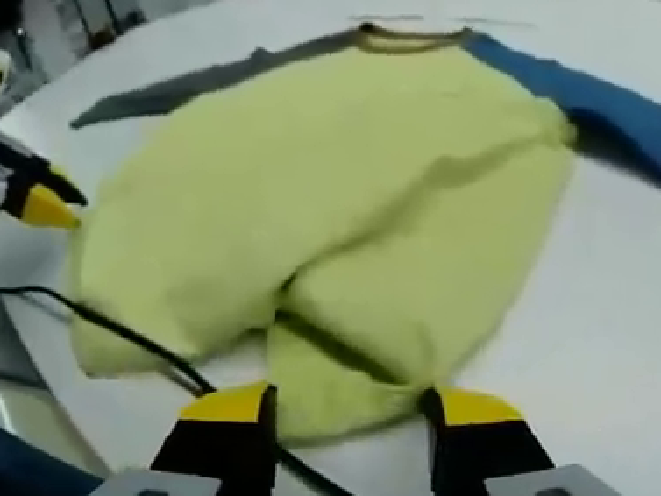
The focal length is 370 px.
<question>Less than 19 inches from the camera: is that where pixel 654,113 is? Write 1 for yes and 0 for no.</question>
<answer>1</answer>
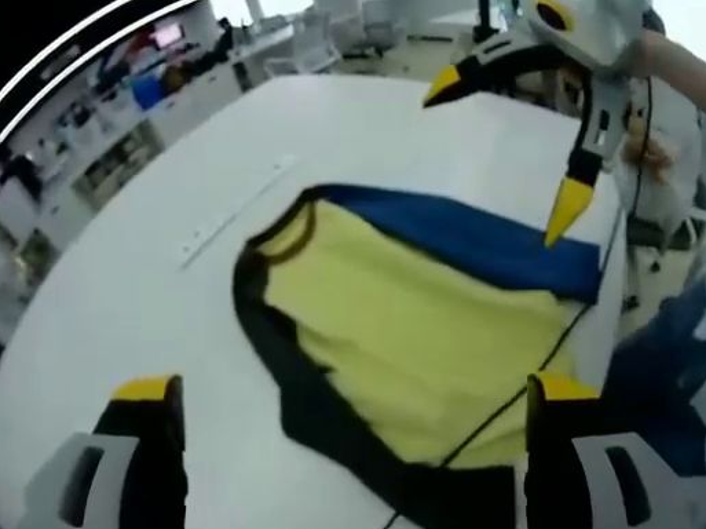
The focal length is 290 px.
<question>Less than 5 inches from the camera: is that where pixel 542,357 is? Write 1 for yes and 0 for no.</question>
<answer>0</answer>
